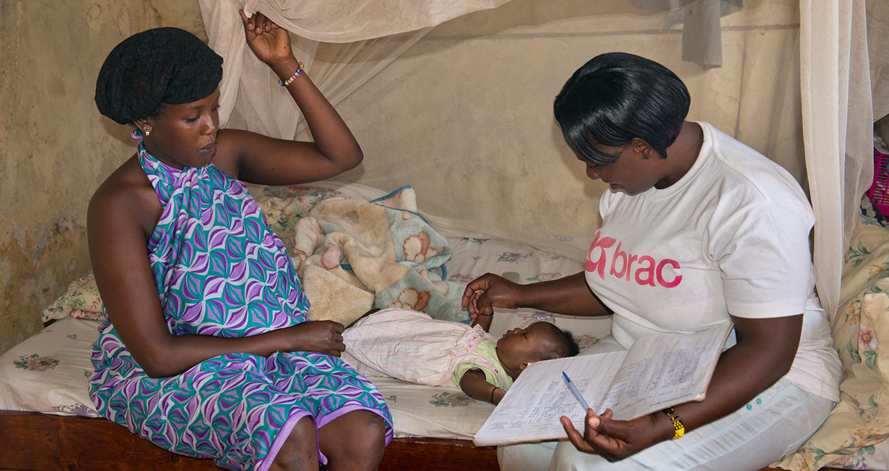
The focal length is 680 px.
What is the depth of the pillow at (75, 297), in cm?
232.8
